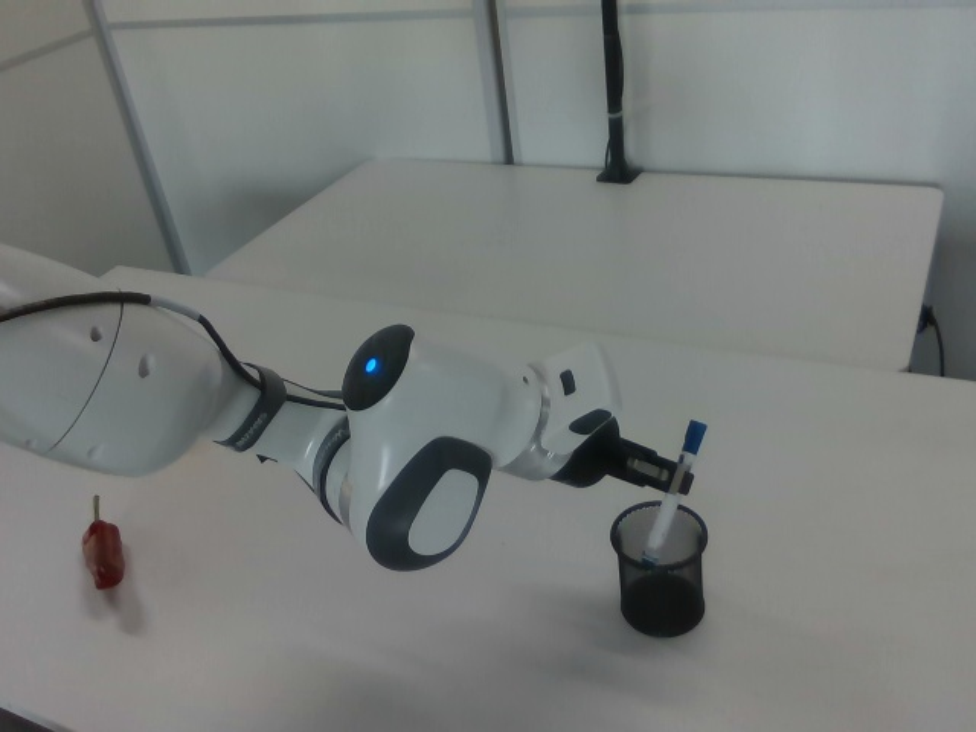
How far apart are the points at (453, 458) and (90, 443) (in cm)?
24.4
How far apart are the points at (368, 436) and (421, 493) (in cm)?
5.5
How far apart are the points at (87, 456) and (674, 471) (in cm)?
45.8
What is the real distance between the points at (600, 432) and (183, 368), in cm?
34.6
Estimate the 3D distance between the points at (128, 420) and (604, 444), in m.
0.380
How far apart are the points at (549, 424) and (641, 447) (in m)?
0.137
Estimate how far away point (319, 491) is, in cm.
72.7
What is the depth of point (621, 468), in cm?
77.2
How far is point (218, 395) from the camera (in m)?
0.584
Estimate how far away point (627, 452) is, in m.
0.773
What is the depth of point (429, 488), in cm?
65.0
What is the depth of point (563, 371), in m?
0.718
